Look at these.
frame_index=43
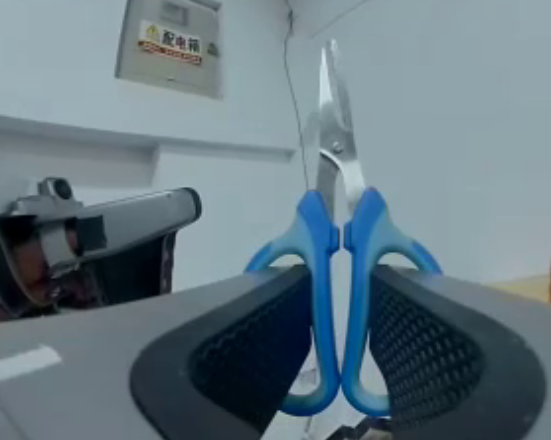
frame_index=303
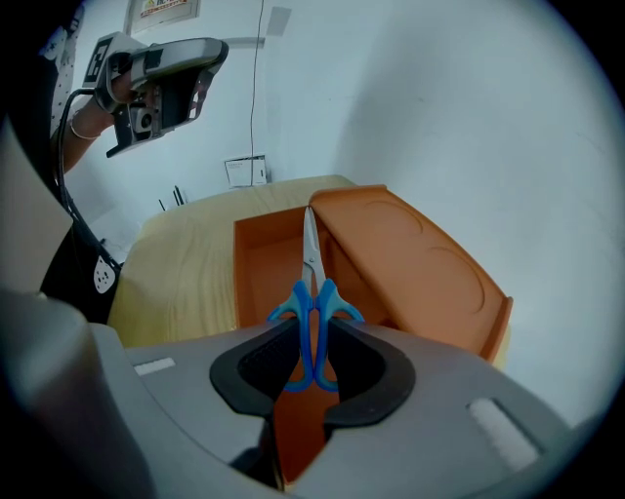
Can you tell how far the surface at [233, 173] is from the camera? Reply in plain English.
The z-distance from the camera to the surface at [233, 173] is 956 millimeters.

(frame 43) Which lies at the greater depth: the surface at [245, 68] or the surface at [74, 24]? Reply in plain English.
Between the surface at [245, 68] and the surface at [74, 24], the greater distance from the camera belongs to the surface at [245, 68].

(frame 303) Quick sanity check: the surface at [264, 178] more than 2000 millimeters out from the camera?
no

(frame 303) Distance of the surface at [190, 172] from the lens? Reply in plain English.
The camera sees the surface at [190, 172] at a depth of 821 millimeters.

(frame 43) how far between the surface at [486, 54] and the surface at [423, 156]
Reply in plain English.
The distance separating the surface at [486, 54] and the surface at [423, 156] is roughly 486 millimeters.

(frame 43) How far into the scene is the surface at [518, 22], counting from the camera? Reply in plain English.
By my estimate, the surface at [518, 22] is 678 millimeters from the camera.

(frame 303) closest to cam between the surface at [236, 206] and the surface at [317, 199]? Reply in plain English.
Comparing how far the surface at [236, 206] and the surface at [317, 199] are from the camera, the nearer is the surface at [317, 199].

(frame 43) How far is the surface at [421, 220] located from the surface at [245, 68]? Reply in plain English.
The vector from the surface at [421, 220] to the surface at [245, 68] has a length of 1071 millimeters.

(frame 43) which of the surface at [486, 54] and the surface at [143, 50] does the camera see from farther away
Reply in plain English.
Checking the surface at [486, 54] against the surface at [143, 50], the farther from the camera turns out to be the surface at [143, 50].

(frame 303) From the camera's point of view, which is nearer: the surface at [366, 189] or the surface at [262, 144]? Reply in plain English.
Of the surface at [262, 144] and the surface at [366, 189], the one nearer the lens is the surface at [366, 189].

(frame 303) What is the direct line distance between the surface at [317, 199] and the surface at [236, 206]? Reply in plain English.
Taking depth into account, the surface at [317, 199] and the surface at [236, 206] are 212 millimeters apart.

